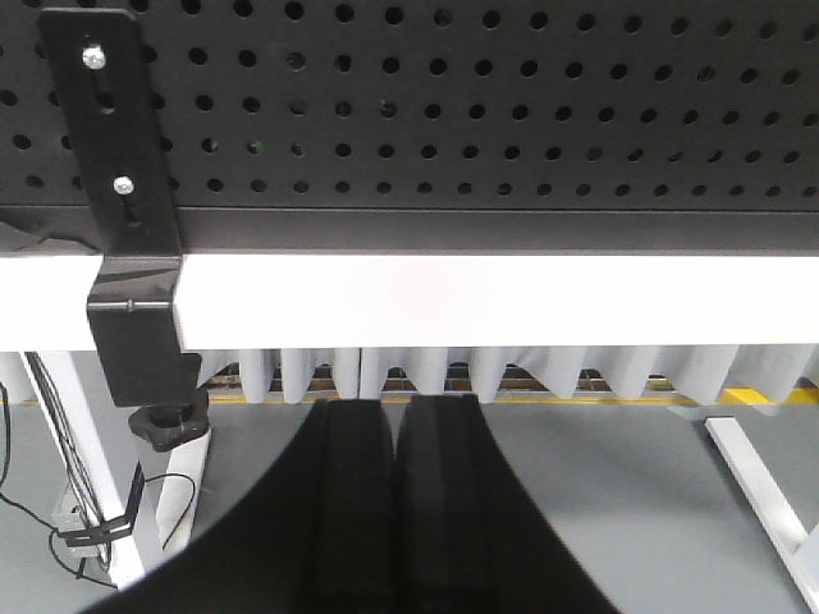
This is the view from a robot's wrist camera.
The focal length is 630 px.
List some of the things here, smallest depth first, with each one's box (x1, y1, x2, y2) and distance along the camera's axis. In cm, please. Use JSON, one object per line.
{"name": "black metal bracket", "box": [38, 9, 209, 450], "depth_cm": 22.1}
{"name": "black perforated metal panel", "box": [0, 0, 819, 211], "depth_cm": 23.6}
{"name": "white metal beam", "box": [0, 253, 819, 352], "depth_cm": 25.4}
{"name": "white metal beam", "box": [40, 352, 164, 588], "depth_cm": 70.7}
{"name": "black metal bracket", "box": [58, 464, 146, 547], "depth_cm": 76.9}
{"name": "white metal beam", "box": [156, 432, 211, 556], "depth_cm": 107.6}
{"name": "white metal beam", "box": [705, 417, 819, 614], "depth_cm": 115.0}

